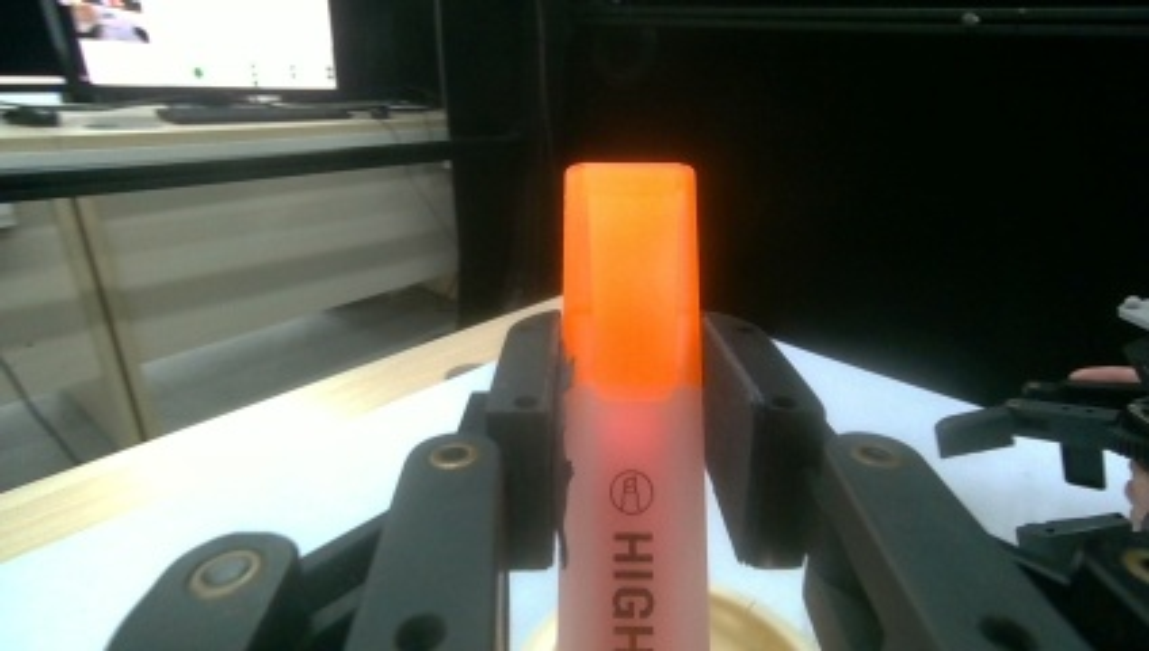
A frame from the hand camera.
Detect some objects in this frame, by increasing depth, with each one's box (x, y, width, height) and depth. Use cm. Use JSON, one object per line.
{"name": "black keyboard", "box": [157, 106, 193, 19], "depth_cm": 132.6}
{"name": "computer monitor", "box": [60, 0, 279, 98], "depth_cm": 149.0}

